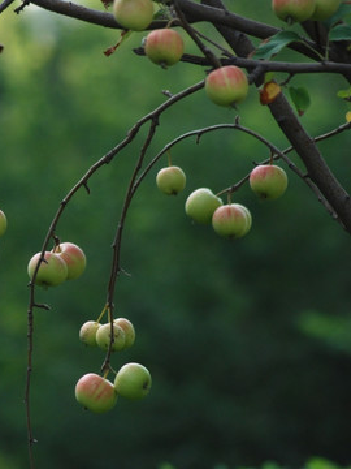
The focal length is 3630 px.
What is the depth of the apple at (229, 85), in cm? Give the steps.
Opposite edges: (204, 85), (249, 85)
Real span ~ 3.5 cm
Apparent span = 249 - 204 = 45 px
Distance from the camera = focal length * real span / apparent span = 3630 * 3.5 / 45 = 282.3 cm
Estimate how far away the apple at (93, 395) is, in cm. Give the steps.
Opposite edges: (74, 394), (117, 394)
Real span ~ 3.5 cm
Apparent span = 117 - 74 = 43 px
Distance from the camera = focal length * real span / apparent span = 3630 * 3.5 / 43 = 295.5 cm
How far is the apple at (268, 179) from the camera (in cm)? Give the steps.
Opposite edges: (248, 181), (288, 181)
Real span ~ 3.3 cm
Apparent span = 288 - 248 = 40 px
Distance from the camera = focal length * real span / apparent span = 3630 * 3.3 / 40 = 299.5 cm
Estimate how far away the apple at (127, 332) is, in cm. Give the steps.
Opposite edges: (120, 317), (131, 346)
Real span ~ 2.6 cm
Apparent span = sqrt((131 - 120)**2 + (346 - 317)**2) = 31 px
Distance from the camera = focal length * real span / apparent span = 3630 * 2.6 / 31 = 304.5 cm
